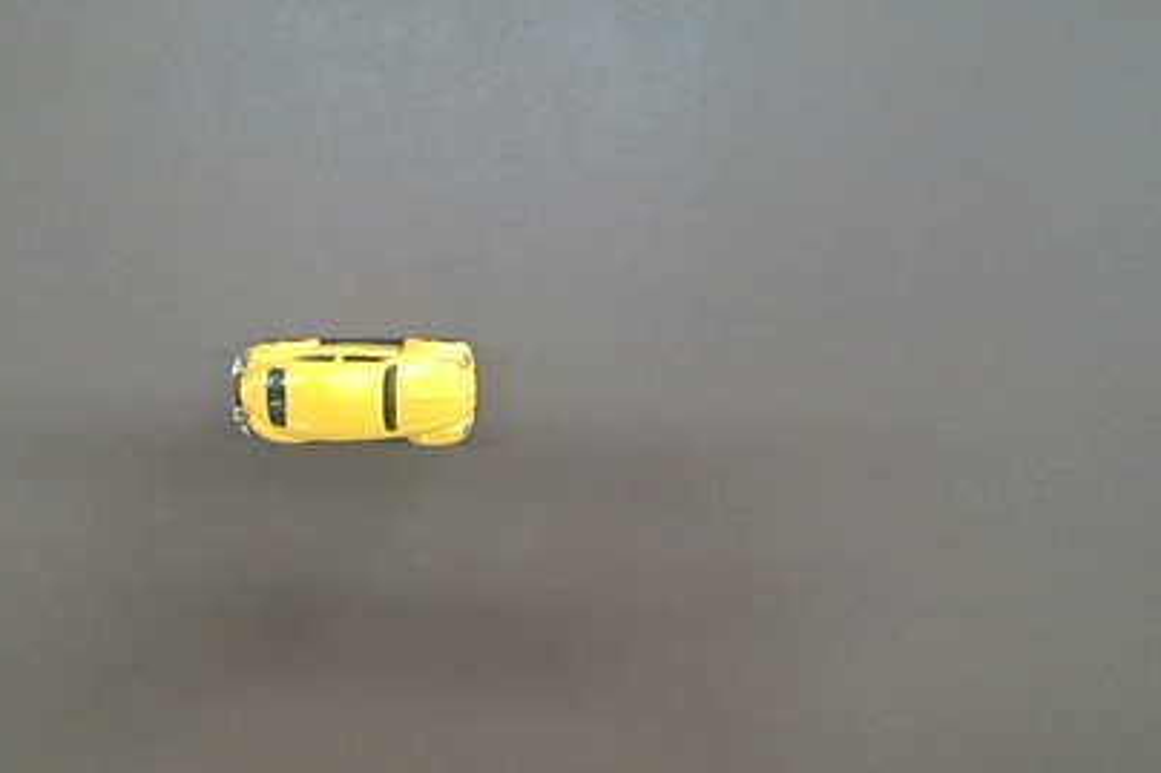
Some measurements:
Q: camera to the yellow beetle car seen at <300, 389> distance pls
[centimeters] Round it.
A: Approximately 48 centimeters.
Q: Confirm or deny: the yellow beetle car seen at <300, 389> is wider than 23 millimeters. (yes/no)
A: Yes.
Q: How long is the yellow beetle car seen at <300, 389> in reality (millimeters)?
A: Around 108 millimeters long.
